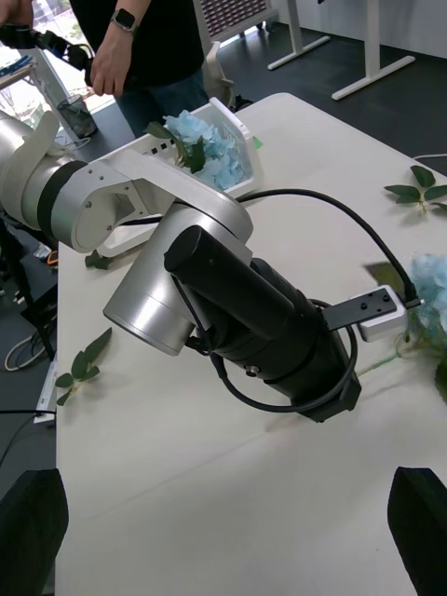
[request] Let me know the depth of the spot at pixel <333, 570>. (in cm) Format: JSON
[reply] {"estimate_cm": 32.7}
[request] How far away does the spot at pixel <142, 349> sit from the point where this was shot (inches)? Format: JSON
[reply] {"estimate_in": 22.9}
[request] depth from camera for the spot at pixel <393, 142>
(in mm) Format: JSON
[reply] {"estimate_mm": 1936}
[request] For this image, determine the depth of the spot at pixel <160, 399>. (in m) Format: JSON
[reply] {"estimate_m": 0.508}
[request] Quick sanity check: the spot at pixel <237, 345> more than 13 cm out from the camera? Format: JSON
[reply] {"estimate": true}
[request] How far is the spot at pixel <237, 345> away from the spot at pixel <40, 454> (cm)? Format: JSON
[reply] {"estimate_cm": 143.3}
